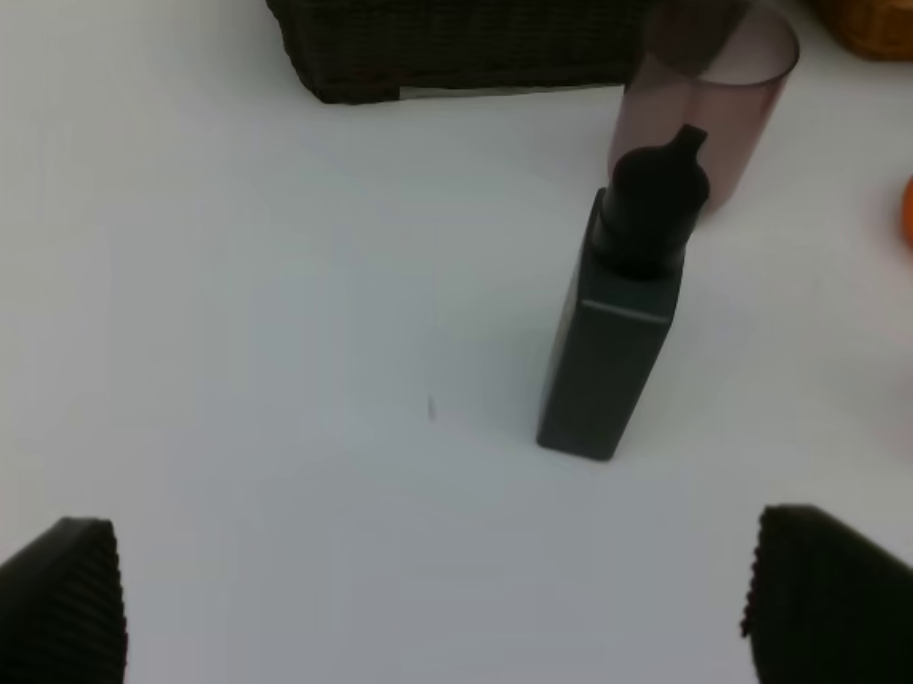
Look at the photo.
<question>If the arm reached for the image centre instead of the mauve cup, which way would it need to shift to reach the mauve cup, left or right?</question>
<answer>Right.</answer>
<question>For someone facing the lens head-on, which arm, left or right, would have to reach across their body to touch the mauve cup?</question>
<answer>Right.</answer>
